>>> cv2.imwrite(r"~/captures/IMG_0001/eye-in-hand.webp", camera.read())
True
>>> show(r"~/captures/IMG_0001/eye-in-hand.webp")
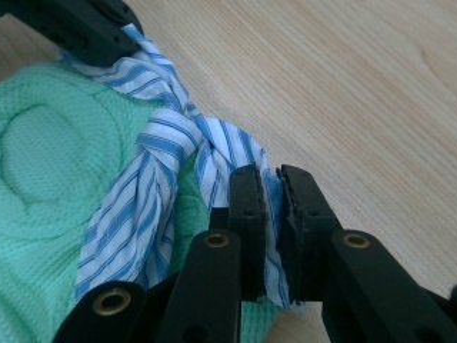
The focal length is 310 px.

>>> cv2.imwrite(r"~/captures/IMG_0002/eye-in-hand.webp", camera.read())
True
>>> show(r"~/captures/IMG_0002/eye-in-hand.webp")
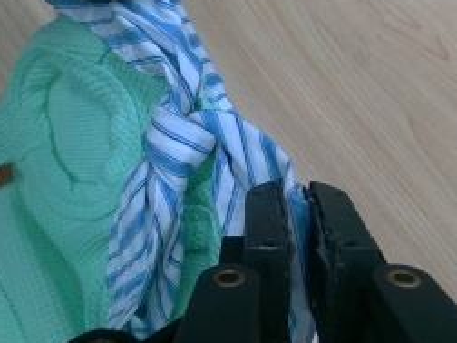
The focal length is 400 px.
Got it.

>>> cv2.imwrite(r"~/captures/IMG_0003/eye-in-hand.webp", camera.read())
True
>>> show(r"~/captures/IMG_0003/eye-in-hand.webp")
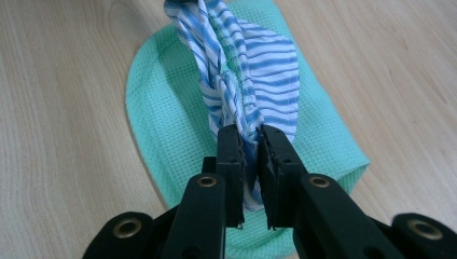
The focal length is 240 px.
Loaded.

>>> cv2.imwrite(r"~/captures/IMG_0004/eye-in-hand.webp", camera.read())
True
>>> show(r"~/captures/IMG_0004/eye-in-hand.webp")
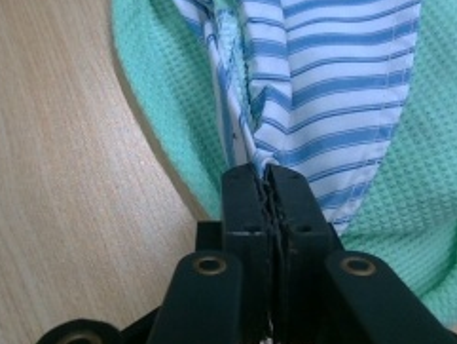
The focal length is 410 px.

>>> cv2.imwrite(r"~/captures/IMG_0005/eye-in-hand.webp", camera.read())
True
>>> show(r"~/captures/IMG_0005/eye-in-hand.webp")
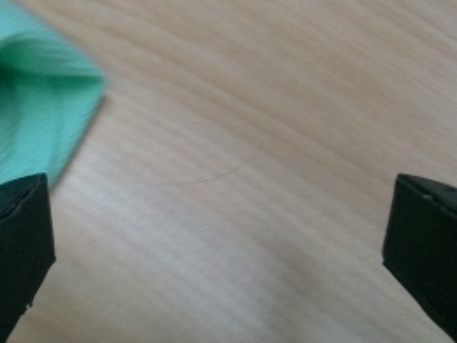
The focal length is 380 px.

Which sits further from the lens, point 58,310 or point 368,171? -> Point 368,171
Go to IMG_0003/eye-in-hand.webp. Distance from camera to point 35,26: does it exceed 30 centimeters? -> No
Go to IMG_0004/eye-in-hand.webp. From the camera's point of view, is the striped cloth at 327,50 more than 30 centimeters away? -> No
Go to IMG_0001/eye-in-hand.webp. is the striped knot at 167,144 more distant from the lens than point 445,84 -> No
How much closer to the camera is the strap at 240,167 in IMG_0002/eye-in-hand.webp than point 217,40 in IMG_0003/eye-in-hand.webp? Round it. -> 2 centimeters
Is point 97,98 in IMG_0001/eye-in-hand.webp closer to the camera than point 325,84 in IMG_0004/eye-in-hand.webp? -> No
